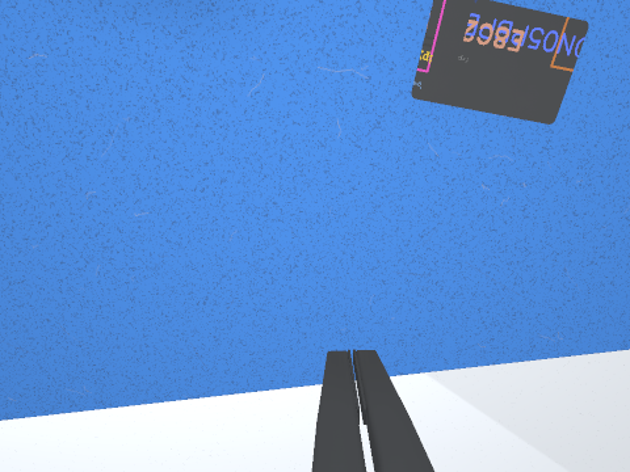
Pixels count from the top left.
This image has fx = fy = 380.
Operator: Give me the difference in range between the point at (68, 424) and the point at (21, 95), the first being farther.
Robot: 120.1 centimetres
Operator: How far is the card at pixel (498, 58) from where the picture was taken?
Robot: 20.8 centimetres
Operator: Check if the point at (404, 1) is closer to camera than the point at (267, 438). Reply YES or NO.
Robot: YES
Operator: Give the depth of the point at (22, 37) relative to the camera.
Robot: 20.2 centimetres
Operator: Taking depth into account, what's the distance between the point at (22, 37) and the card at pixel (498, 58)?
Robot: 25.4 centimetres
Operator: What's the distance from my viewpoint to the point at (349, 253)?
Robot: 24.5 centimetres
